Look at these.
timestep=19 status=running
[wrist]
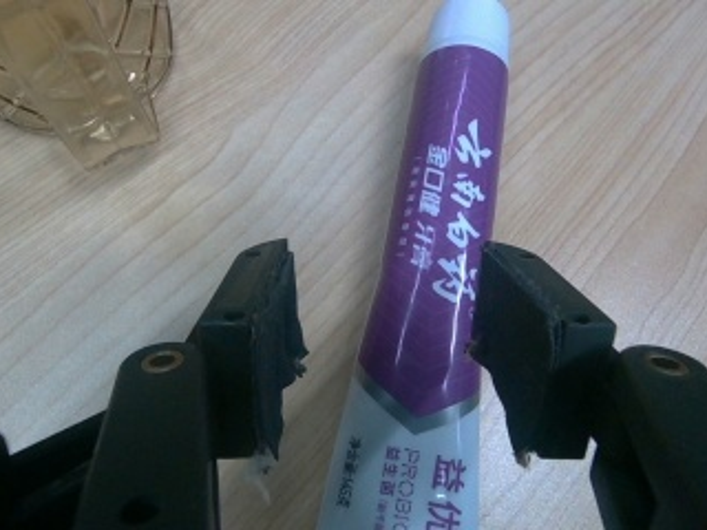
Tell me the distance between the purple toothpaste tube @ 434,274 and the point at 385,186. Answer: Looks like 4.7 cm.
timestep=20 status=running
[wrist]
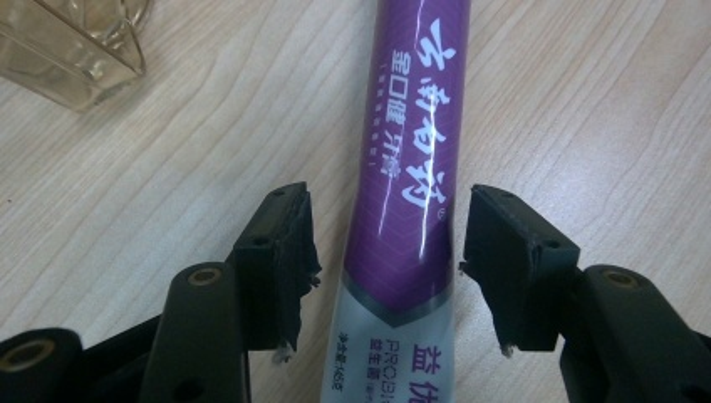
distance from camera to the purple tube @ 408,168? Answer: Its depth is about 10.2 cm.
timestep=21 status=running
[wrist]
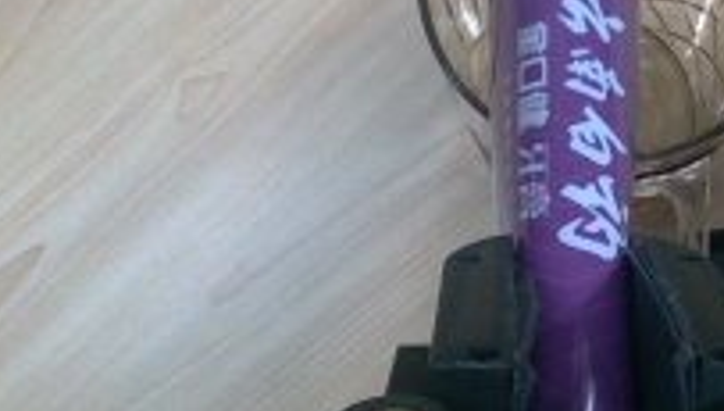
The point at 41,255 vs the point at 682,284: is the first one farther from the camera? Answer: Yep
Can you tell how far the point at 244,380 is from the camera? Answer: Roughly 26.1 cm from the viewpoint.
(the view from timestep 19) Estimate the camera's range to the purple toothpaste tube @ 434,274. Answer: 12.7 cm.
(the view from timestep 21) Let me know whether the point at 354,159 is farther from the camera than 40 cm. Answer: Nope
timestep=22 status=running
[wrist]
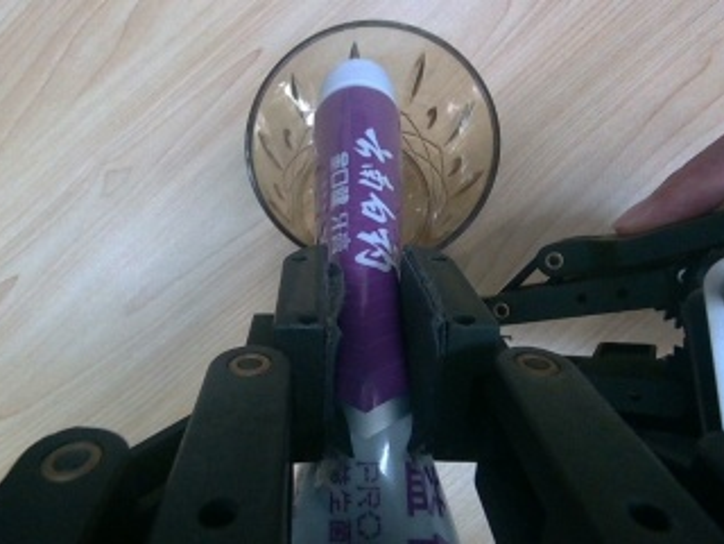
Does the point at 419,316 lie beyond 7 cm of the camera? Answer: Yep
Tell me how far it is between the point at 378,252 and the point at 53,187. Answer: Roughly 22.1 cm in a straight line.
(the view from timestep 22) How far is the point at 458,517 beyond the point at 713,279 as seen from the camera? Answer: It's 12.1 cm deeper.
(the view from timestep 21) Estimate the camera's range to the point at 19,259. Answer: 28.7 cm from the camera.
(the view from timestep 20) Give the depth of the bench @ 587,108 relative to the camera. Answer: The bench @ 587,108 sits about 13.1 cm away.
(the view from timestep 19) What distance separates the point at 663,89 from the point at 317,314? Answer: roughly 16.1 cm
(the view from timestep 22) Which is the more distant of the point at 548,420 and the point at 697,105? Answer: I think the point at 697,105.
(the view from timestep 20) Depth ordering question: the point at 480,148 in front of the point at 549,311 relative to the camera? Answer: Nope
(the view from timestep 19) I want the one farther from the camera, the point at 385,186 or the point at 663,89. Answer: My answer is the point at 663,89.
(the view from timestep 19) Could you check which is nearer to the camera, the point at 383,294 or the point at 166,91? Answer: The point at 383,294 is closer to the camera.
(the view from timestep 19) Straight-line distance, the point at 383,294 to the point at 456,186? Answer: Roughly 3.6 cm.
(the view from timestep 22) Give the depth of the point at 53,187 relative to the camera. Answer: About 24.8 cm from the camera.
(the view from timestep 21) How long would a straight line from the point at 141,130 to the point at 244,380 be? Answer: Roughly 9.2 cm.
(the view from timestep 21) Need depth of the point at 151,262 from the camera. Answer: It's 27.5 cm away.
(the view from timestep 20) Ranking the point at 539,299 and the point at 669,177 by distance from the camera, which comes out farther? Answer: My answer is the point at 669,177.
